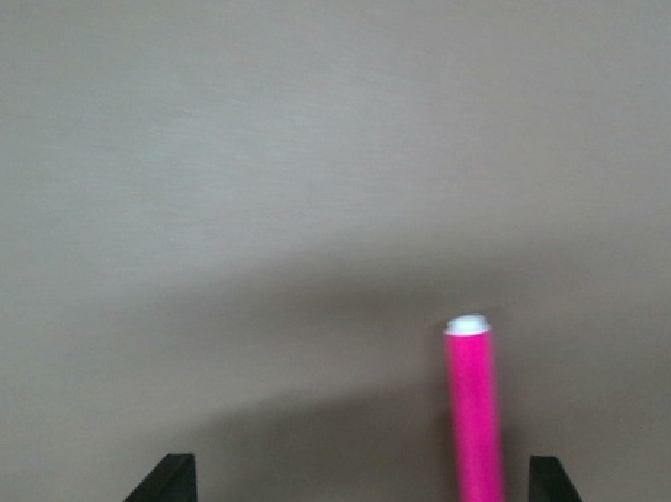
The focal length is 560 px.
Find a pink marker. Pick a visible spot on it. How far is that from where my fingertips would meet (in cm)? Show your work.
Where the fingertips would meet: pixel (364, 468), depth ≈ 16.4 cm
Pink marker: pixel (468, 332), depth ≈ 21.2 cm
Forward = object depth − fingertip depth = 21.2 − 16.4 = 4.8 cm
Right of the fingertips ≈ 3.6 cm
Down from the fingertips ≈ -3.3 cm
Distance = √(forward² + right² + down²) = √(4.8² + 3.6² + (-3.3)²) = 6.8 cm
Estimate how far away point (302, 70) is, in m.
0.21
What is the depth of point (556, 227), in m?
0.23
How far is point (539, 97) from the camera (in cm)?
22.1
